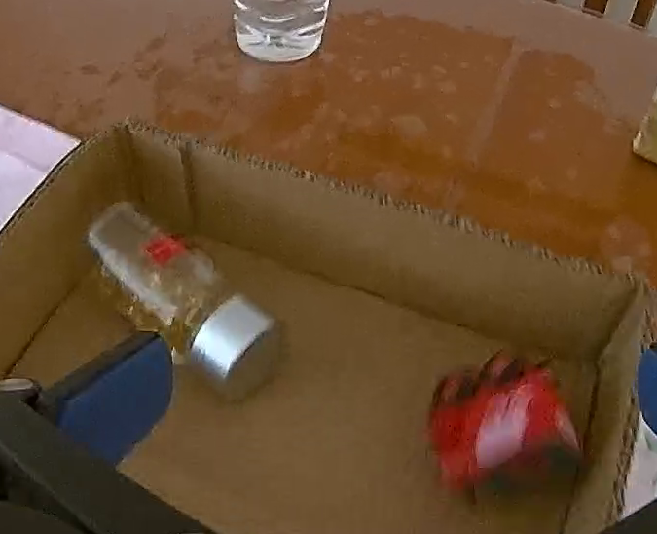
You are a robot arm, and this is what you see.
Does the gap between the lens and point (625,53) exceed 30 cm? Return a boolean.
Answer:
True
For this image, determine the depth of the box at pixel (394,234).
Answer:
Approximately 30.5 cm
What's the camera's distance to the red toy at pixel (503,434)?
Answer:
Approximately 25.9 cm
